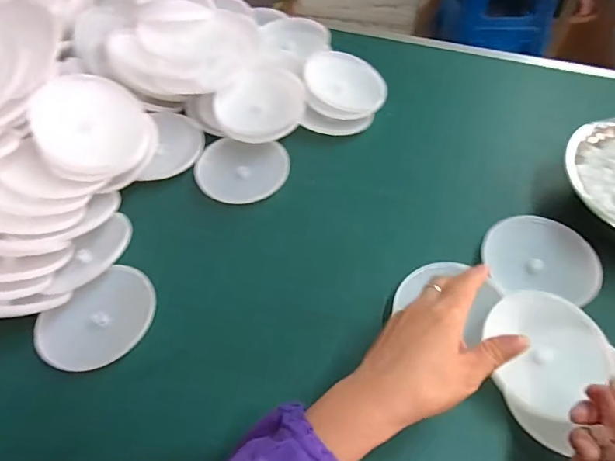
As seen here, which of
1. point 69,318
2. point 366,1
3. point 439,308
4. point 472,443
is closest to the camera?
point 439,308

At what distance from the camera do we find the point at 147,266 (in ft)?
1.618

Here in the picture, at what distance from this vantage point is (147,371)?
0.469 meters

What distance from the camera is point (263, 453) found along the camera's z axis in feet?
0.902

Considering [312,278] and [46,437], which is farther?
[312,278]

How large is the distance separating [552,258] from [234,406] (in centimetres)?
37.6

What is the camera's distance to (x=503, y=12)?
1758 mm

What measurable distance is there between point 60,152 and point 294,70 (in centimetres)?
30.8

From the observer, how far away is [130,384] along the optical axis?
18.07 inches

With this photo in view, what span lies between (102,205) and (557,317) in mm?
475

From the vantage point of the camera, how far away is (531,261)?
1.573ft

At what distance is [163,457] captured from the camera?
17.95 inches

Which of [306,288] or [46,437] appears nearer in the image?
[46,437]

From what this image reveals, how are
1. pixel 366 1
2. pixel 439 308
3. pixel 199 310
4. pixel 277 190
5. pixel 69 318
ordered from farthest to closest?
1. pixel 366 1
2. pixel 277 190
3. pixel 199 310
4. pixel 69 318
5. pixel 439 308

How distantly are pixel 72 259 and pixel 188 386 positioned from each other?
0.593 ft

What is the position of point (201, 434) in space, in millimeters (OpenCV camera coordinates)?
(-112, 216, 478)

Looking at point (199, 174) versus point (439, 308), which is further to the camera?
point (199, 174)

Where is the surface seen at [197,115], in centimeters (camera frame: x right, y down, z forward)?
(-14.8, -15.5, 60.7)

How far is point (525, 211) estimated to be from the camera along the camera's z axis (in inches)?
20.73

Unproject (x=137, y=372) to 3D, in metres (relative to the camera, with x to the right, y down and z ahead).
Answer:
(-0.175, 0.147, 0.465)

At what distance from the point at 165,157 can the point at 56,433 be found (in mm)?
318

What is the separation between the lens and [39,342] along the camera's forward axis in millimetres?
434

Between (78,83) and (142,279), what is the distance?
23.0 cm
